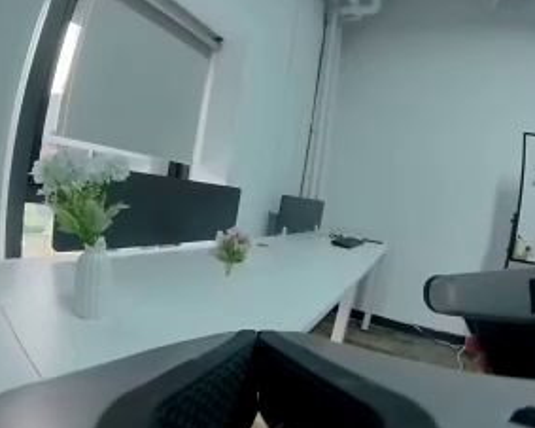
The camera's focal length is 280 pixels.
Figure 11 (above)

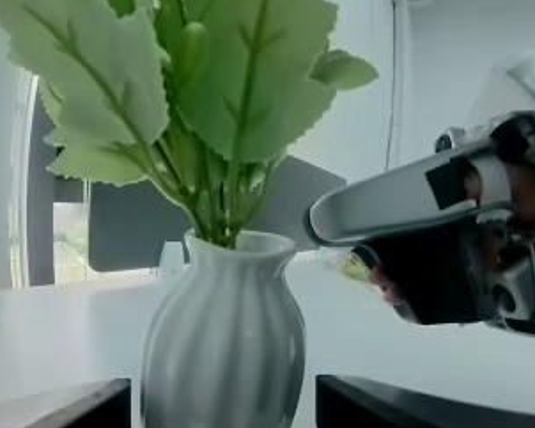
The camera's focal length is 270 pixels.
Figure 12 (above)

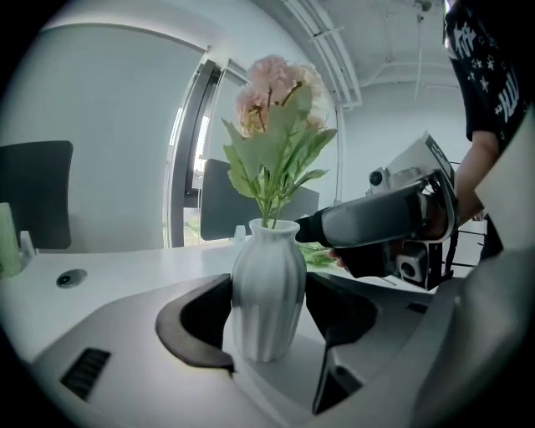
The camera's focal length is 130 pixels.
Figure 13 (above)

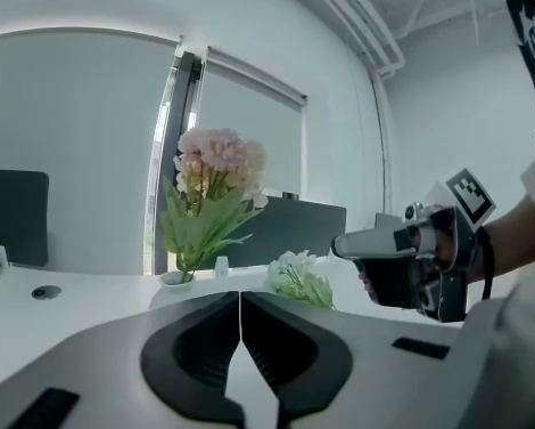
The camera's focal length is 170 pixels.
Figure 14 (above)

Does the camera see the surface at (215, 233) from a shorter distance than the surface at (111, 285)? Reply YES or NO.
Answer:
YES
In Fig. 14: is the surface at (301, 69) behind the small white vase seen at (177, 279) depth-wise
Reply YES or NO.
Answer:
YES
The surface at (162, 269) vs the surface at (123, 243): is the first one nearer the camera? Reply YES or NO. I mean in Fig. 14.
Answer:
NO
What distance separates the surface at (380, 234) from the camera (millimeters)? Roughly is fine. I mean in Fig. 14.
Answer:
159 mm
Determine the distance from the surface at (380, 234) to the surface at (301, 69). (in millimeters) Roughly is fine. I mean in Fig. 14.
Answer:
1079 mm
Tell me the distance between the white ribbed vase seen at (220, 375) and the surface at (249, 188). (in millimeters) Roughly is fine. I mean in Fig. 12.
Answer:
68 mm
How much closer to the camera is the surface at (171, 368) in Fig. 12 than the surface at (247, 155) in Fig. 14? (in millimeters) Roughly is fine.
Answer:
76 mm
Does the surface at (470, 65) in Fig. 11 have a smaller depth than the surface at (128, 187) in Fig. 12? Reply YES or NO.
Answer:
NO
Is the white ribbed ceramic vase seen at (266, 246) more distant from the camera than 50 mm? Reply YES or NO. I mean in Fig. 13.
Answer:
YES
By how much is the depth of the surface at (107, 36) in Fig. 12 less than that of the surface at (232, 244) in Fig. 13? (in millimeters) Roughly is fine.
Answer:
328 mm
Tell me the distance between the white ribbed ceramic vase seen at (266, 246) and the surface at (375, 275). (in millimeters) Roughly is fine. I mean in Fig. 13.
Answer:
137 mm
